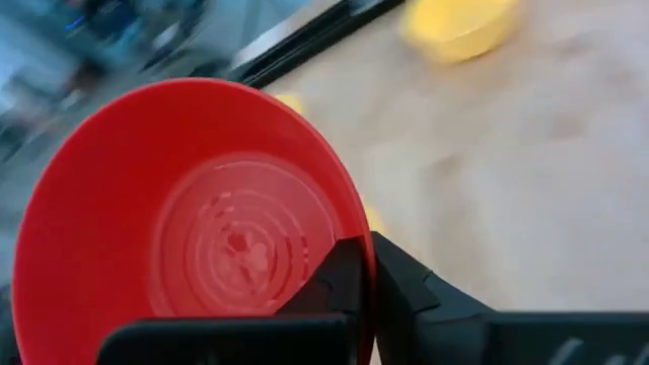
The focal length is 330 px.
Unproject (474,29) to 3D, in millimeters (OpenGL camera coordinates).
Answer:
(147, 155, -325)

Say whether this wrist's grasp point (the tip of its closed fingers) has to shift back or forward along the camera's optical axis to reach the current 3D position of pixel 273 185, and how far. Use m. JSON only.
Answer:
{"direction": "forward", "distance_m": 0.022}

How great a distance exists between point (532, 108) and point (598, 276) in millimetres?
152

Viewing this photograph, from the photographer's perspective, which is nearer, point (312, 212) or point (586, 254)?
point (312, 212)

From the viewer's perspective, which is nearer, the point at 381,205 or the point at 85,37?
the point at 381,205

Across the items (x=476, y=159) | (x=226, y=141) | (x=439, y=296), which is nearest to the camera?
(x=439, y=296)

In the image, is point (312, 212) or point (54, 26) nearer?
point (312, 212)

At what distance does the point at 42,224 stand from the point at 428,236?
266 millimetres

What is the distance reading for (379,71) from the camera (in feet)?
1.442

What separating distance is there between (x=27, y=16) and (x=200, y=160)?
3.536 m

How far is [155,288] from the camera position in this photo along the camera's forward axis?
136 millimetres

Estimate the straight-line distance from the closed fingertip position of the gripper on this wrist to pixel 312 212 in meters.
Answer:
0.026

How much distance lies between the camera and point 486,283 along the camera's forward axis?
9.93 inches

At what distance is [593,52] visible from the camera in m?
0.286

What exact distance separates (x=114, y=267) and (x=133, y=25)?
11.378 ft

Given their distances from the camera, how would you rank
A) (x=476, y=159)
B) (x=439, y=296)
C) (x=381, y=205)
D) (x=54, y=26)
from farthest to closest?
(x=54, y=26), (x=381, y=205), (x=476, y=159), (x=439, y=296)

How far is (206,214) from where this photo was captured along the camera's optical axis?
13.5 cm

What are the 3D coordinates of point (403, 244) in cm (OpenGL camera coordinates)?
(7.1, -5.5, -30.7)

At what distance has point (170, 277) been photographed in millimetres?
136

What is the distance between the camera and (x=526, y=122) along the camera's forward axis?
0.292 metres

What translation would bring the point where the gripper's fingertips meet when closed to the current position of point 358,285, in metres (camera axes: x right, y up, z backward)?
(-0.003, -0.002, 0.039)

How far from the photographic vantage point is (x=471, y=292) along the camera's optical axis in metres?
0.256

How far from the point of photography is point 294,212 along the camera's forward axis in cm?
13.0

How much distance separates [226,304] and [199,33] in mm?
3316

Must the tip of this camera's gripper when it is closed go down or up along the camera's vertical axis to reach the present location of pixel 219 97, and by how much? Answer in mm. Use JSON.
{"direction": "up", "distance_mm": 48}

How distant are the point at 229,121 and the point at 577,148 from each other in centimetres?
27.3

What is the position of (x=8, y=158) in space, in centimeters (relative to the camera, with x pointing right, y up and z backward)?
(-259.3, 21.9, -264.7)
